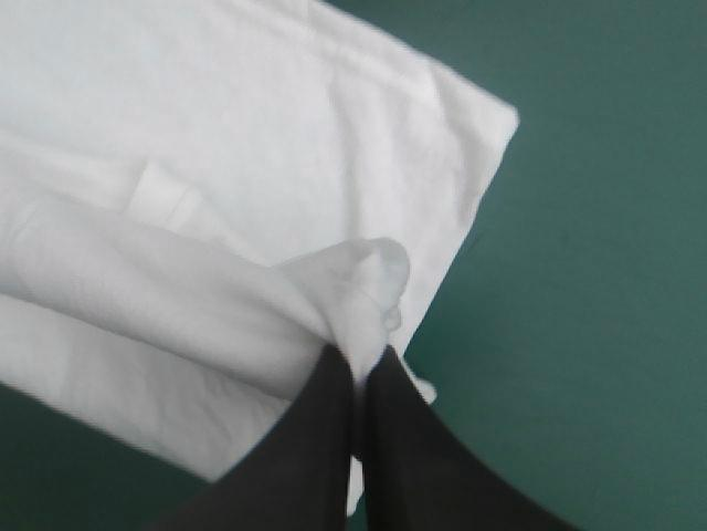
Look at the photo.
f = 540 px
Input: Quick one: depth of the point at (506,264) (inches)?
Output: 9.5 inches
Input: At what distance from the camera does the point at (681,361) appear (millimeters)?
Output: 236 millimeters
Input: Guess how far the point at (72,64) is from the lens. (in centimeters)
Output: 24.5 centimeters
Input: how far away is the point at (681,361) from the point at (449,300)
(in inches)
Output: 4.0 inches
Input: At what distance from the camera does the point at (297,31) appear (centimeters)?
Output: 24.1 centimeters
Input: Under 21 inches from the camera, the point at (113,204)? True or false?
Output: true
